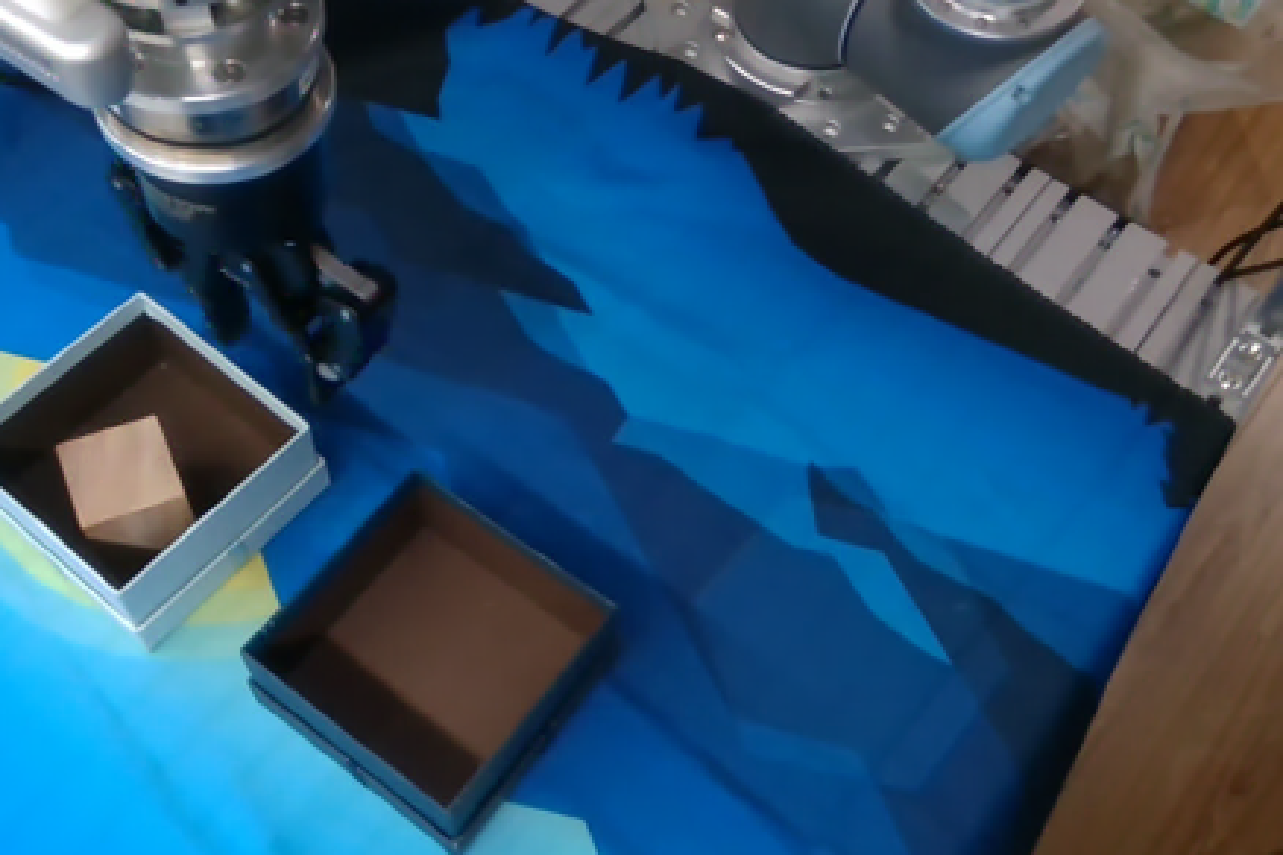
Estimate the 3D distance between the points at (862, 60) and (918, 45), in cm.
5.7
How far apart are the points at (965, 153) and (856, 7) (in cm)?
12.1
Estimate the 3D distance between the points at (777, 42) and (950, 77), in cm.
15.6
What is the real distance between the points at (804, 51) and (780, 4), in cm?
4.1
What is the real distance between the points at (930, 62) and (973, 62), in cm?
3.0
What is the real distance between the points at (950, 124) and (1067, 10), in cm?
9.8
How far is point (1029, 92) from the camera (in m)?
0.842
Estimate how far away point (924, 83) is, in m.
0.882
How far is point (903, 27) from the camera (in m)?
0.873
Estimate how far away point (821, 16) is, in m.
0.923
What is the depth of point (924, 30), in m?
0.851
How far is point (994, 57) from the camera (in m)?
0.836
